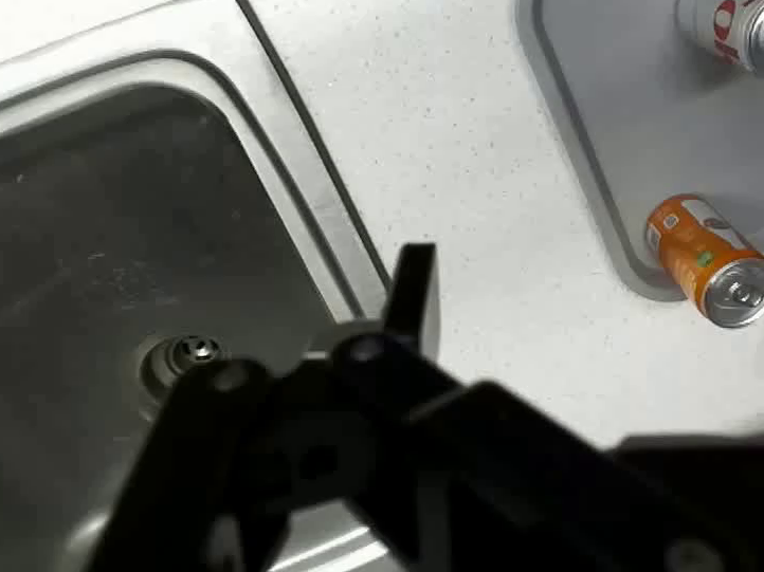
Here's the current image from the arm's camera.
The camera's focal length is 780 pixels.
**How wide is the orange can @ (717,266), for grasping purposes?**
About 5.6 centimetres.

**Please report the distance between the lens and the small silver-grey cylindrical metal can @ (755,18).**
The depth is 44.6 centimetres.

